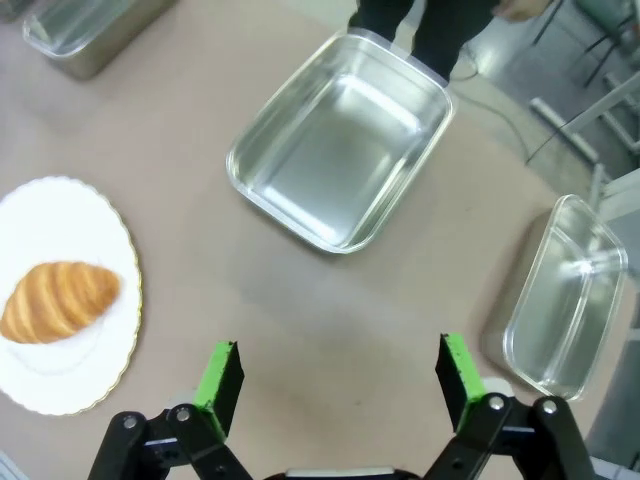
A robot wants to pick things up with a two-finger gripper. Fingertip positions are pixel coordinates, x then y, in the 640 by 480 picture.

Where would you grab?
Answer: [[248, 103], [309, 125]]

